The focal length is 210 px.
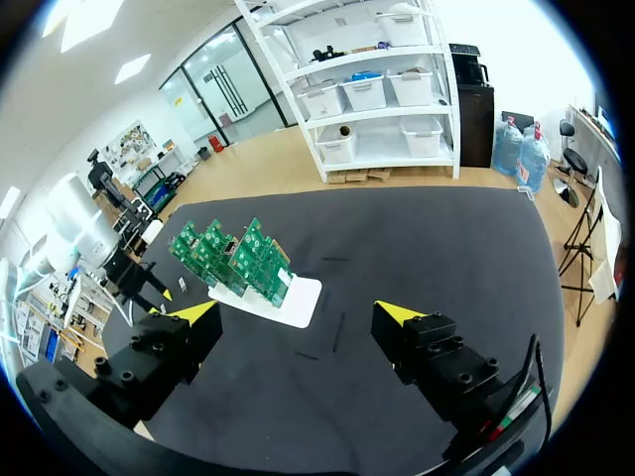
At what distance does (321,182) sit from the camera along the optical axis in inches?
71.71

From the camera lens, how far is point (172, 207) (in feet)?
10.102

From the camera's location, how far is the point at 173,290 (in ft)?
1.458

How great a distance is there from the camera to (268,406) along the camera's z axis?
0.673ft

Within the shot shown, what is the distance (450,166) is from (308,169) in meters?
1.382

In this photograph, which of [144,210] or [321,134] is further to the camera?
[144,210]

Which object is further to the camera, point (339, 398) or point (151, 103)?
point (151, 103)

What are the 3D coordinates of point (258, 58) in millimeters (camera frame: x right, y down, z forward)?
(-707, -2727, 2412)

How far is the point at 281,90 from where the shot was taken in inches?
111.51

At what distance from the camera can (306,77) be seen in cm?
153.4

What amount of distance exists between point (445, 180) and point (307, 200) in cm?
136.8

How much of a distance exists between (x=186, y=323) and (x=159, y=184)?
4.417m

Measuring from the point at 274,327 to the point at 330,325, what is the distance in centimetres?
8.8

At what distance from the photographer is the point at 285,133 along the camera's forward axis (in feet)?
10.463

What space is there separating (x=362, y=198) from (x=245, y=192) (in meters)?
2.046

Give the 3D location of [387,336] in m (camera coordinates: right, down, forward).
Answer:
(0.041, 0.051, 0.087)

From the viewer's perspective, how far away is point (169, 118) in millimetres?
3659

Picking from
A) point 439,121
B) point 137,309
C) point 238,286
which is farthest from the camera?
point 439,121

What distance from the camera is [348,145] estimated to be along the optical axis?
1.439 m

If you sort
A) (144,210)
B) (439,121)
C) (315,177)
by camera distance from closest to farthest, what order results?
(439,121) < (315,177) < (144,210)

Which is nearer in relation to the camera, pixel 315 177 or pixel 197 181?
pixel 315 177

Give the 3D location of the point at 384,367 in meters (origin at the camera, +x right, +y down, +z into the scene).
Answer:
(0.097, 0.163, 0.198)

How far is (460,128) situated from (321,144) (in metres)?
1.083
